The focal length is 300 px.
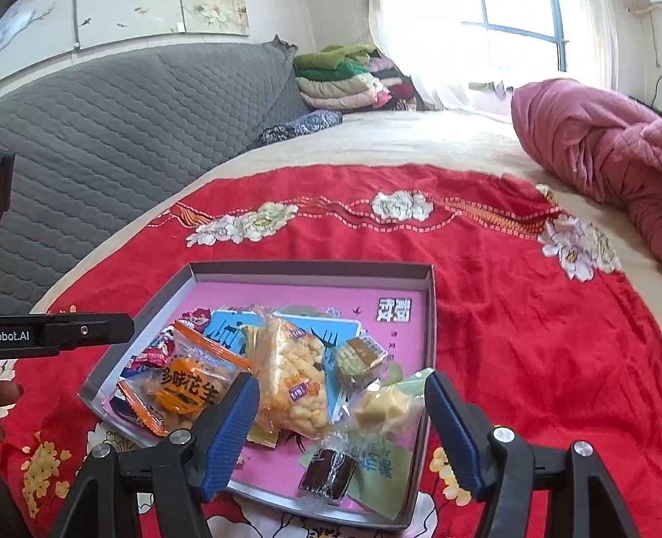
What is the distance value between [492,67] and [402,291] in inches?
110.58

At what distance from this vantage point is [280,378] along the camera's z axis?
0.163 metres

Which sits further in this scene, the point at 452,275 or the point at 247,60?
the point at 247,60

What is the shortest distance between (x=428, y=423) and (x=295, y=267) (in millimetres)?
217

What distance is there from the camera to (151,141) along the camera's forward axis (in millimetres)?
761

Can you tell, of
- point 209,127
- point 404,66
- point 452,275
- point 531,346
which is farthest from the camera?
point 404,66

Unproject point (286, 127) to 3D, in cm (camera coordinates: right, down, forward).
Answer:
(-19.7, -62.6, 119.3)

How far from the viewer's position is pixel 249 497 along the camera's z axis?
12.2 centimetres

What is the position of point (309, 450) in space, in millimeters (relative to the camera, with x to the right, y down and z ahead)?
(-15, 117, 167)

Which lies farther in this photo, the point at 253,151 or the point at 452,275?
the point at 253,151

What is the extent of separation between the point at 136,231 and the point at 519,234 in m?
0.765

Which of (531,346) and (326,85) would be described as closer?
(531,346)

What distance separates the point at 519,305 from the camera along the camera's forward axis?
0.236 m

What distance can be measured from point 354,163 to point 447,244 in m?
0.420

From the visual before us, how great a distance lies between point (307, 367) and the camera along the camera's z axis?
18.8 cm

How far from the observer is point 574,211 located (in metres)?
0.390

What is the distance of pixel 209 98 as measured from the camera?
3.202 ft

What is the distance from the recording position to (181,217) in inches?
22.55

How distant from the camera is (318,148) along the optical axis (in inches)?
35.17

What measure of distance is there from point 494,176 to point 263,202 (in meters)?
0.414

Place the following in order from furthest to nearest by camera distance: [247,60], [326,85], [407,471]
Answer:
[326,85], [247,60], [407,471]

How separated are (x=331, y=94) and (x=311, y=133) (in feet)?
2.102

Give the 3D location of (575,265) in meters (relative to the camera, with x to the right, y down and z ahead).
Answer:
(0.294, -0.013, 0.270)
